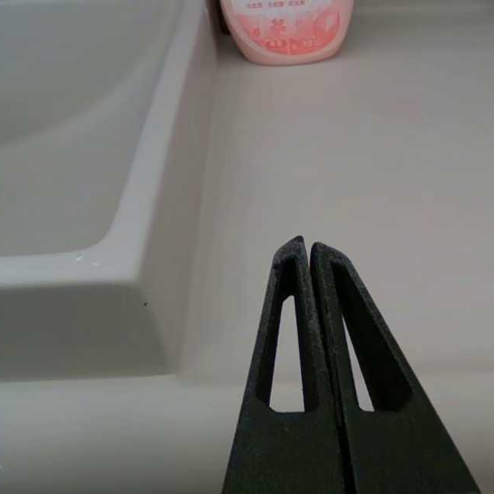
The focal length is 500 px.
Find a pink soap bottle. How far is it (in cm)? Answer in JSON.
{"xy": [286, 27], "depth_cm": 38.5}
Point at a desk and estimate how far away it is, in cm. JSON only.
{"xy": [474, 193], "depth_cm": 28.5}
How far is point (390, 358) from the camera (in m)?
0.09
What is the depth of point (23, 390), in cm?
19.6
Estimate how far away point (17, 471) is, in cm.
18.4
